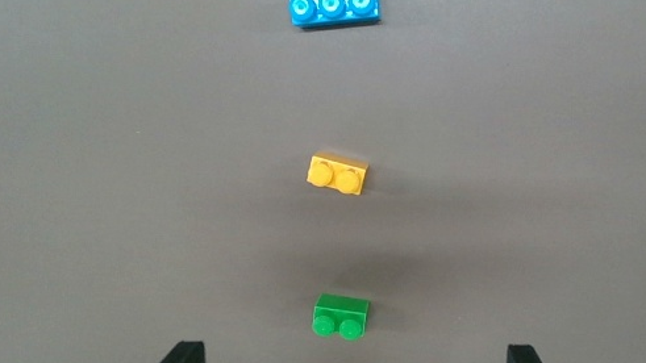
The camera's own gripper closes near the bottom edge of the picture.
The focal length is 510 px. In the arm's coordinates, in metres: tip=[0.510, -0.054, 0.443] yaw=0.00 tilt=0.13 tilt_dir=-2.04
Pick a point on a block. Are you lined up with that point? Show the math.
Block: pixel (326, 8)
Where the gripper would land: (404, 136)
Error right in the picture ≈ -0.079 m
Error up in the picture ≈ 0.145 m
Picture right, in the arm's axes = (cos(yaw), sin(yaw)) = (cos(0.00), sin(0.00)) = (1.000, 0.000)
Picture up, in the arm's axes = (-sin(yaw), cos(yaw)) = (0.000, 1.000)
Move = error right · picture right + error up · picture up = -0.079 · (1.000, 0.000) + 0.145 · (0.000, 1.000) = (-0.079, 0.145) m
Target = tip + move = (0.510, -0.054) + (-0.079, 0.145) = (0.431, 0.091) m
Distance to move = √((-0.079)² + 0.145²) = 0.165 m
Lined up (within 0.02 m)? 0.165 ≥ 0.02, so no
